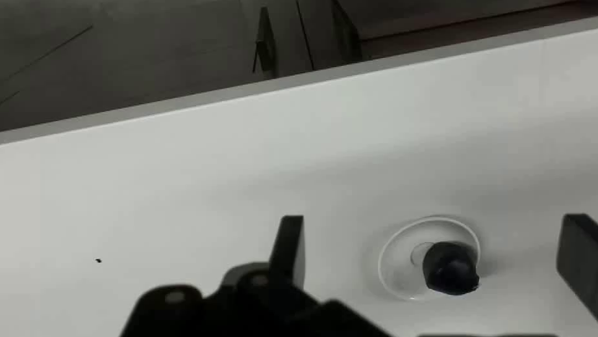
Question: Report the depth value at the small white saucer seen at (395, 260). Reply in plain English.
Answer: The depth at the small white saucer seen at (395, 260) is 55.1 centimeters.

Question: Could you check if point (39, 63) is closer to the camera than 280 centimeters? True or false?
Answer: True.

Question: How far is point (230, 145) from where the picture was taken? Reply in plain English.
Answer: Relative to the camera, point (230, 145) sits at a depth of 48.0 centimeters.

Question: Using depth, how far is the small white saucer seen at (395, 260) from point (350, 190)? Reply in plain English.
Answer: The straight-line distance between the small white saucer seen at (395, 260) and point (350, 190) is 11.1 centimeters.

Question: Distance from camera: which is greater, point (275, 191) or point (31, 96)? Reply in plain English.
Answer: Of point (275, 191) and point (31, 96), the one with the larger depth is point (31, 96).

